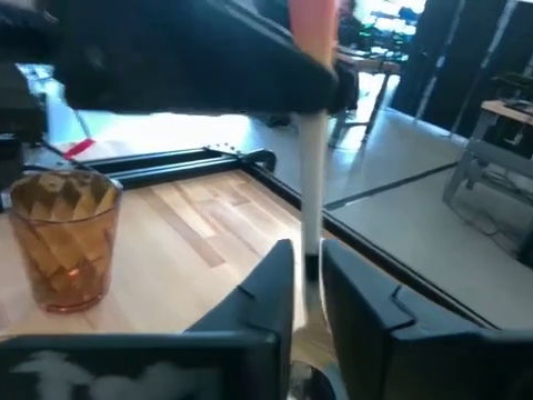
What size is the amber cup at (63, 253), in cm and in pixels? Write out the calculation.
Physical size ~ 13.0 cm
Opposite edges: (63, 171), (63, 312)
Size in pixels = 312 - 171 = 141 px
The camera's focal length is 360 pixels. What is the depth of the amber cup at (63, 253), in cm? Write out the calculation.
Depth = focal length * physical size / size in pixels = 360 * 13.0 / 141 = 33.2 cm
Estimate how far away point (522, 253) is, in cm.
240.1
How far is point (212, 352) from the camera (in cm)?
3.5
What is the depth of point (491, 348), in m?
0.038
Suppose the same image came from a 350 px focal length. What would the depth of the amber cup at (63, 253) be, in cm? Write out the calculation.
Depth = focal length * physical size / size in pixels = 350 * 13.0 / 141 = 32.3 cm
